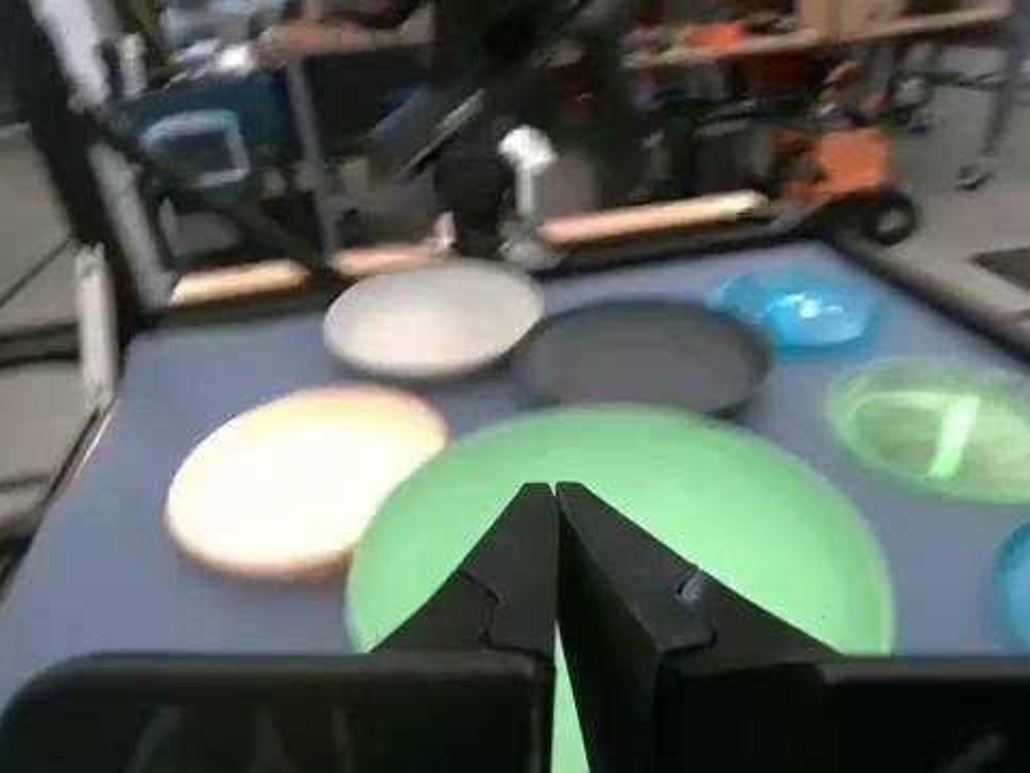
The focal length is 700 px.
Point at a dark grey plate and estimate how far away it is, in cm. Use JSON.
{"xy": [638, 353], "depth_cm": 58.7}
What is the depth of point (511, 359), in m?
0.584
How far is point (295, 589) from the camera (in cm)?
40.1
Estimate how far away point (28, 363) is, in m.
0.705
